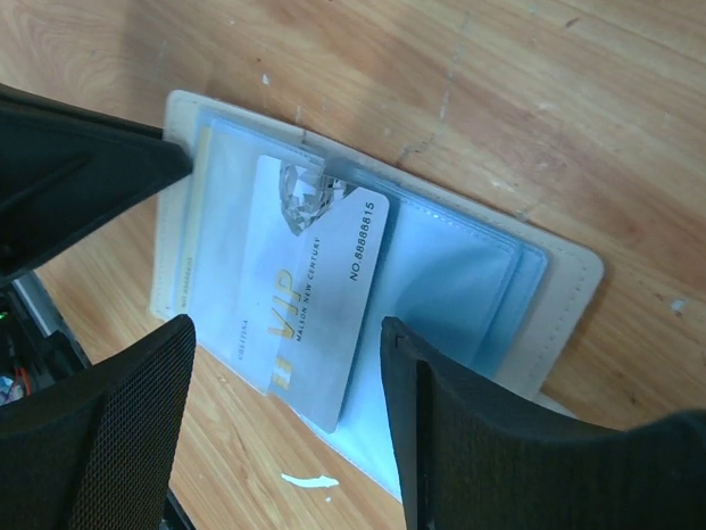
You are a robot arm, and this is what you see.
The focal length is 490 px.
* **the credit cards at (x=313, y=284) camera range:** 16.8 cm
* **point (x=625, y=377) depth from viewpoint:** 12.6 cm
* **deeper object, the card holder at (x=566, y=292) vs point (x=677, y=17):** The card holder at (x=566, y=292)
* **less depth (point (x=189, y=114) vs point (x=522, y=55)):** Point (x=522, y=55)
